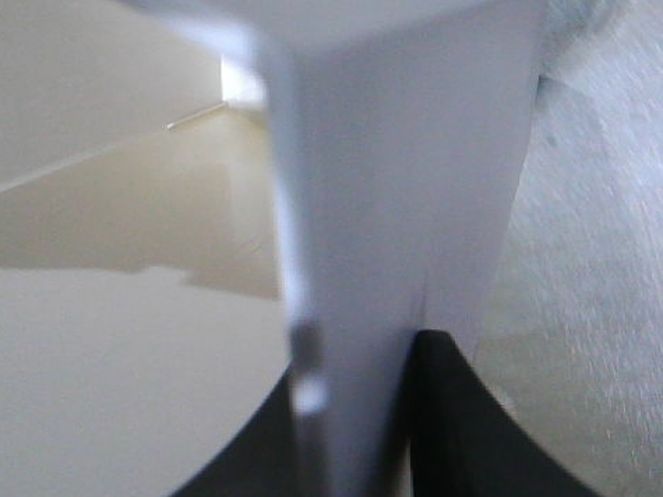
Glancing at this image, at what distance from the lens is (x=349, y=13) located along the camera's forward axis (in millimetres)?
77

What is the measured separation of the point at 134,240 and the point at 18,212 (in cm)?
7.3

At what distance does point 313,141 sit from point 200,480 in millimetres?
39

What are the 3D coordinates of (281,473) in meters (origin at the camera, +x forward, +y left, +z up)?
(0.078, 0.005, -0.025)

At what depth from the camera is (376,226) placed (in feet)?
0.283

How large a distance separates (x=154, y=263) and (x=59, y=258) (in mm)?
52

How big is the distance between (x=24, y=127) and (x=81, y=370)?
0.468ft

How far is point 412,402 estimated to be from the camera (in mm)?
118

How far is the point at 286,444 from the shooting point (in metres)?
0.084

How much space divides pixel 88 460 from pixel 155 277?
0.461ft

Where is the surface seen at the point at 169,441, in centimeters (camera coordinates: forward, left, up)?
(27.4, 6.1, -7.3)

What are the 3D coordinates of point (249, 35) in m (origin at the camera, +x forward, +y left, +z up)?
(0.060, 0.007, 0.019)

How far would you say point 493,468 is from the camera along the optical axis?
0.253 ft

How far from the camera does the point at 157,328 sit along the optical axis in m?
0.349

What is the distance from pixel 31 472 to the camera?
24.3cm

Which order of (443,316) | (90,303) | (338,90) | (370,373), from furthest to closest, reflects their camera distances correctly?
(90,303)
(443,316)
(370,373)
(338,90)

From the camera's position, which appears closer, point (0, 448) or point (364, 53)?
point (364, 53)

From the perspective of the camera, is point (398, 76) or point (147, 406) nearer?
point (398, 76)

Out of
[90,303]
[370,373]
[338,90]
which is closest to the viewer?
[338,90]

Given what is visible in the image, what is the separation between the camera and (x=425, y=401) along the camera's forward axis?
0.097 metres

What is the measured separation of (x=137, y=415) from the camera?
29.1 cm

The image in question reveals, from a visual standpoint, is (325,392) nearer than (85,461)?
Yes

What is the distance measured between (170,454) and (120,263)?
0.158 metres
